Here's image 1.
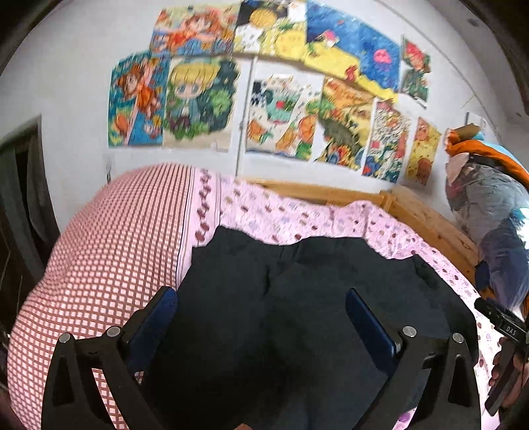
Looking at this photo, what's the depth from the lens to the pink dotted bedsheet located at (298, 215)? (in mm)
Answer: 529 mm
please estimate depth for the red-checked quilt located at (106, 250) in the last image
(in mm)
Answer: 210 mm
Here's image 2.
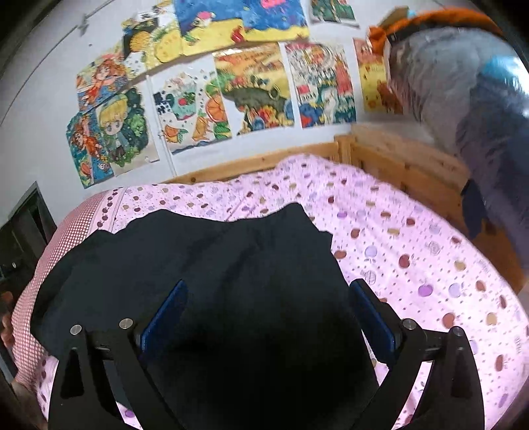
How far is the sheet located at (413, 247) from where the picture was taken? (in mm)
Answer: 222 mm
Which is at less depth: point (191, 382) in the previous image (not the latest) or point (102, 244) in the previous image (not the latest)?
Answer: Point (191, 382) in the previous image (not the latest)
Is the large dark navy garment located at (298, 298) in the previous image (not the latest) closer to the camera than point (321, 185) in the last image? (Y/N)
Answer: Y
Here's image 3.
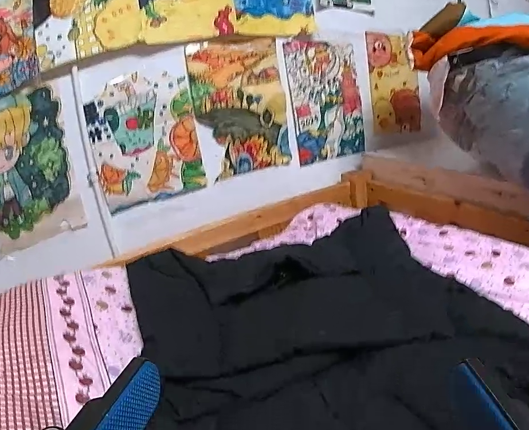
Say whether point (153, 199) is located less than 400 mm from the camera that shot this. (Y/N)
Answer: N
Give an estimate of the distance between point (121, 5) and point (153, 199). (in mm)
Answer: 479 mm
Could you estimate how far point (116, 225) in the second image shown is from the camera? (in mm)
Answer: 419 mm
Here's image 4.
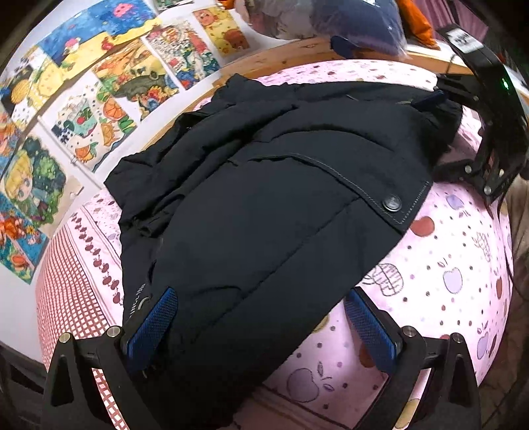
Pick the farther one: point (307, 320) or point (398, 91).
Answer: Point (398, 91)
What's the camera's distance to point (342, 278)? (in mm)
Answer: 106 mm
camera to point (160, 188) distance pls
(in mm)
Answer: 299 mm
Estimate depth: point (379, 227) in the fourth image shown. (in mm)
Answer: 111 mm
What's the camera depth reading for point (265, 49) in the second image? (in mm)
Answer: 546 mm
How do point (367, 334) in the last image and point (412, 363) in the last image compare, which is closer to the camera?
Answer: Point (412, 363) in the last image
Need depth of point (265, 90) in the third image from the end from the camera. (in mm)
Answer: 637 mm
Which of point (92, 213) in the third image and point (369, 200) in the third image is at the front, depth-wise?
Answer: Point (92, 213) in the third image
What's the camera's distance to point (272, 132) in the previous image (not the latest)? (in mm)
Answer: 934 mm
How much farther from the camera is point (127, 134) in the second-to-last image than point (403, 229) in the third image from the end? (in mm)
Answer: 511 mm
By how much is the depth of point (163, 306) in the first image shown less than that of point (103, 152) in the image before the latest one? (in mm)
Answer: 656 mm
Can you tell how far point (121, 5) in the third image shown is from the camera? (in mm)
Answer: 669 mm
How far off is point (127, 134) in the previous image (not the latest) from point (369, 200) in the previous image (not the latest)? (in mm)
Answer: 683 mm
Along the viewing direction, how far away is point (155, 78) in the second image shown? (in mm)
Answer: 542 mm
